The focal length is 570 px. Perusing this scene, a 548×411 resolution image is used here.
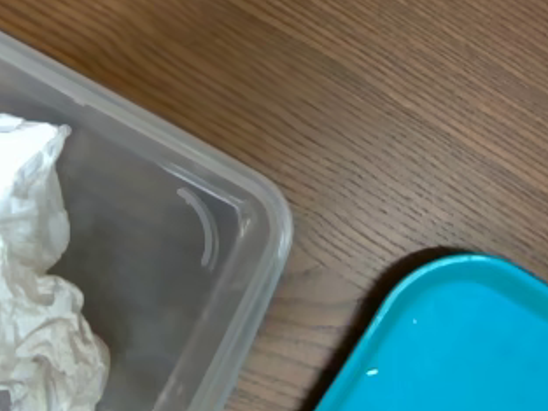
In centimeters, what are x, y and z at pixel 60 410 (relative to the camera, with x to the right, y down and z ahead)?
(-9.8, 9.4, 25.4)

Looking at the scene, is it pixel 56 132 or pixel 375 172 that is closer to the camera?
pixel 56 132

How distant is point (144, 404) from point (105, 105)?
0.15 metres

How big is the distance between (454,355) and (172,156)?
173mm

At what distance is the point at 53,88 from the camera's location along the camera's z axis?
0.893 feet

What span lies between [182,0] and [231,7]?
0.02 m

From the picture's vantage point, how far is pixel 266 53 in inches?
11.12

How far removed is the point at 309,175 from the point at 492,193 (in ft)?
0.31

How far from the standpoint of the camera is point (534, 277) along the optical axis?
0.28 m

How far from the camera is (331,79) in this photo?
0.28 metres

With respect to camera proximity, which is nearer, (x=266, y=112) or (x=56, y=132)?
(x=56, y=132)

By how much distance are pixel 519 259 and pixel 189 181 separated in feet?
0.56

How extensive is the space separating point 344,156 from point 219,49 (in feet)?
0.26

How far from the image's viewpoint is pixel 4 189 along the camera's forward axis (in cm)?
24.5

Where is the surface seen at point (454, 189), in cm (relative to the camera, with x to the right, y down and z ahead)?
(9.1, -0.8, 28.9)

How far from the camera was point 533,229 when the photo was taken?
11.47 inches

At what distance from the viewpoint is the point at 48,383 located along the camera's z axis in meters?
0.25

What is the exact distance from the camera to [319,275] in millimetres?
285

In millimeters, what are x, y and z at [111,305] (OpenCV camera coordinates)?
(-80, 49, 275)

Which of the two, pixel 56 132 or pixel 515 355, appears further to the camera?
pixel 515 355

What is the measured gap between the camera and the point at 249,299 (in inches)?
7.24
